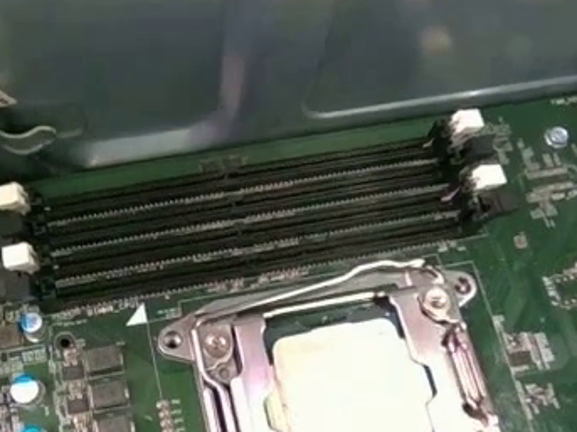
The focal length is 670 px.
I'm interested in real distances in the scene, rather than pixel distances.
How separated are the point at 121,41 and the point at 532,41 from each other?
13.0cm

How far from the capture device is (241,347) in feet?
0.639

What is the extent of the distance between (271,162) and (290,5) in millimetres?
60

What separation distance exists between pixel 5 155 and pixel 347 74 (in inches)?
4.25

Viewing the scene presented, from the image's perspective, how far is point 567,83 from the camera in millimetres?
256

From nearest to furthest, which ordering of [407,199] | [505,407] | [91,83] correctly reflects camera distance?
[91,83], [505,407], [407,199]

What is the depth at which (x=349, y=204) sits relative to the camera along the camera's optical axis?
0.227m

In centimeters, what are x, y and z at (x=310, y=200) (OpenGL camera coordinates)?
(0.7, 0.5, -22.3)

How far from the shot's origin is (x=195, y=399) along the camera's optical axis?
0.192m

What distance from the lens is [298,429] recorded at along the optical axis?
0.186 metres

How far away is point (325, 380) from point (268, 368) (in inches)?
0.66

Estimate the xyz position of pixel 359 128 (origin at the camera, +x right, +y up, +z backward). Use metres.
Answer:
(0.024, 0.030, -0.241)

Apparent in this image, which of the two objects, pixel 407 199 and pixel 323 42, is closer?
pixel 323 42

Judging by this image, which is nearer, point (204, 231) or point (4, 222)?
point (4, 222)

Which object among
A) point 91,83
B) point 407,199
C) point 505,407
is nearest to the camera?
point 91,83

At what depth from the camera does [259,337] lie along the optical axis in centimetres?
19.7

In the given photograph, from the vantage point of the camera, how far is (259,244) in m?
0.216

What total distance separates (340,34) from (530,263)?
9.9 centimetres

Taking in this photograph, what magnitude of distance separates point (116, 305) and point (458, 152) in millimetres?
120

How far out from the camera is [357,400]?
193 millimetres

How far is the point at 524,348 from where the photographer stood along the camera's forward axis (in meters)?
0.217

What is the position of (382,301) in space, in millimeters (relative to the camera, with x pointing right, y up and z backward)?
(28, -27, -211)
